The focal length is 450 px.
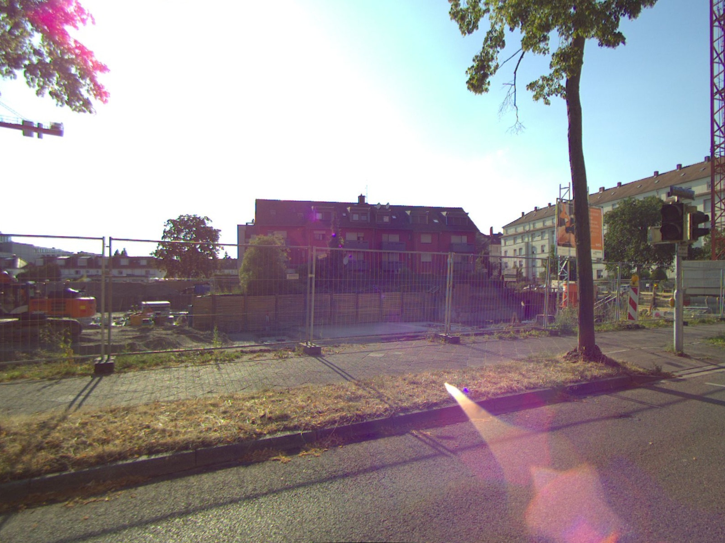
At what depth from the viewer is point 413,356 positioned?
800 centimetres

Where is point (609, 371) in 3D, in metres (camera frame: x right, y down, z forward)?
(3.91, 1.52, 7.00)

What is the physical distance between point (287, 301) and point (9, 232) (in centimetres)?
3860

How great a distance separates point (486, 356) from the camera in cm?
797

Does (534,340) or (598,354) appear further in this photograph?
(534,340)

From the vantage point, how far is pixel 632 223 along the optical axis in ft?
149

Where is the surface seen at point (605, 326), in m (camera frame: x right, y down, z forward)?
(7.06, 1.52, 12.90)

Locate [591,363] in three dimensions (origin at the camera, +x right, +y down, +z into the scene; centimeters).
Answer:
(375, 145, 726)

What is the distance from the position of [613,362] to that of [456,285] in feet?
163

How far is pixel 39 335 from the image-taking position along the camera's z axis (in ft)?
21.6

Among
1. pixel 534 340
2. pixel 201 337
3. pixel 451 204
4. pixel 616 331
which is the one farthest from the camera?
pixel 451 204

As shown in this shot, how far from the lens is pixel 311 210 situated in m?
64.2

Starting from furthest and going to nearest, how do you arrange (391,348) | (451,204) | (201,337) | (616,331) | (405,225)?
(451,204)
(405,225)
(201,337)
(616,331)
(391,348)

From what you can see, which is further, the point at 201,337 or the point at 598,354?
the point at 201,337

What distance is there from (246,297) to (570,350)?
37.9 meters

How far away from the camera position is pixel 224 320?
41.7 metres

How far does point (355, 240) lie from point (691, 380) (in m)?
57.4

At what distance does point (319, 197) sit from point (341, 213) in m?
5.49

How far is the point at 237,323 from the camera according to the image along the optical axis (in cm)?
4225

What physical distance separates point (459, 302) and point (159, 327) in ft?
118

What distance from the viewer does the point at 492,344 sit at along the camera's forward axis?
9.33 m

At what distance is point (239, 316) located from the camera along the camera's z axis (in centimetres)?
4237

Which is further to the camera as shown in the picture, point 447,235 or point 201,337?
point 447,235
